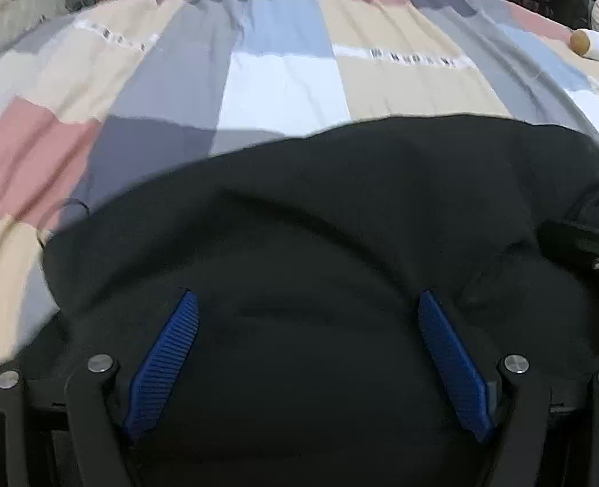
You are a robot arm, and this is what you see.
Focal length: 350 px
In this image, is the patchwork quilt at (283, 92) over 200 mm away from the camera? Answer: yes
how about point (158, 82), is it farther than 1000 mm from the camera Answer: no
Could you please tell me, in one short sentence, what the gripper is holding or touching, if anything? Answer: The gripper's open fingers are over a piece of black fabric and may be touching it, but they don't clearly have hold of it.
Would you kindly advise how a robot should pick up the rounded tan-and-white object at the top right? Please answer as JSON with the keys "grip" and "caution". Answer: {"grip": "close gently around its sides", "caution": "it is only partly in view and might roll, so get a clearer view first and approach slowly"}
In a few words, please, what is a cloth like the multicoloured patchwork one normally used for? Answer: Covering a bed or other surface
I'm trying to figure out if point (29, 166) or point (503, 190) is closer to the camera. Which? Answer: point (503, 190)
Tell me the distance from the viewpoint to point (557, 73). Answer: 452 mm
